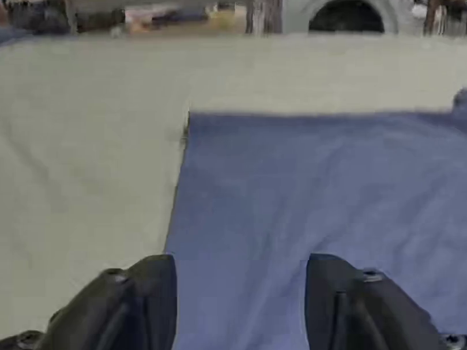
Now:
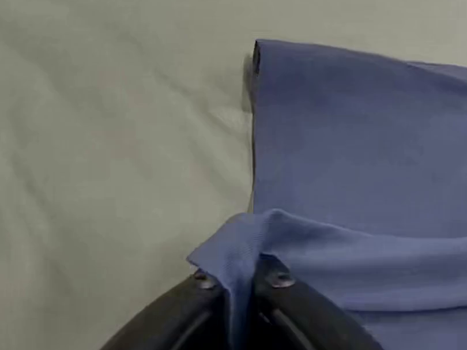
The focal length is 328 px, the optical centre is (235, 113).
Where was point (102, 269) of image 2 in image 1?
[109, 199]
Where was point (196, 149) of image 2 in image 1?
[158, 157]
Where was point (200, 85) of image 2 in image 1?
[162, 135]
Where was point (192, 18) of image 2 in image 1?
[160, 109]
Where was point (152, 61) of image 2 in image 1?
[138, 127]
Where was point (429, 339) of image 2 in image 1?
[272, 220]
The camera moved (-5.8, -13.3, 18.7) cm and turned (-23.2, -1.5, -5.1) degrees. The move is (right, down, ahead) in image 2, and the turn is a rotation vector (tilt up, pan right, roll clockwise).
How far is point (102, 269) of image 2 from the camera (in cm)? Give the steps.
In image 1: (109, 199)
Lens distortion: too large to triangulate
Estimated depth ≈ 14.3 cm
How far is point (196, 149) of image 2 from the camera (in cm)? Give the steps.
In image 1: (158, 157)
Lens distortion: small
With the camera's turn undone = (158, 157) rotated by (23.2, 1.5, 5.1) degrees = (167, 15)
Disparity in y = 15 - 149 = -134 px
Pixels from centre = 15 - 113 = -98 px
Depth = (focal length · move down - pixels from centre · move ahead) / disparity = (328 · (-13.3) - (-98) · 18.7) / (-134) = (-4362.4 - (-1832.6)) / (-134) = -2529.8 / (-134) = 18.9 cm
